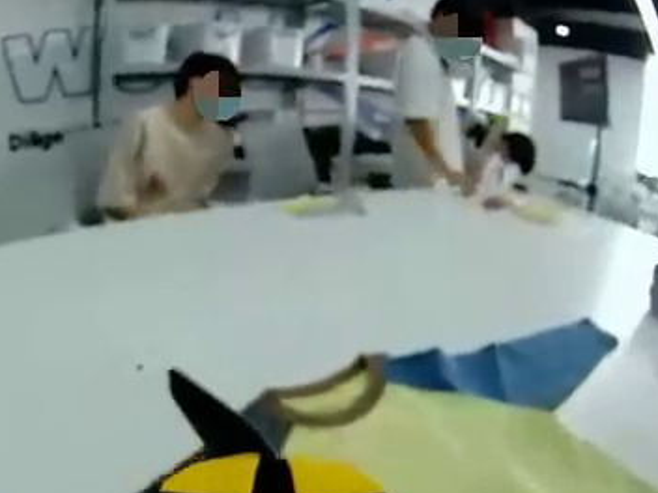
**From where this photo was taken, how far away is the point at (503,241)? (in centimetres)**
98.3

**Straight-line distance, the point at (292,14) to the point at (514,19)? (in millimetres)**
2988

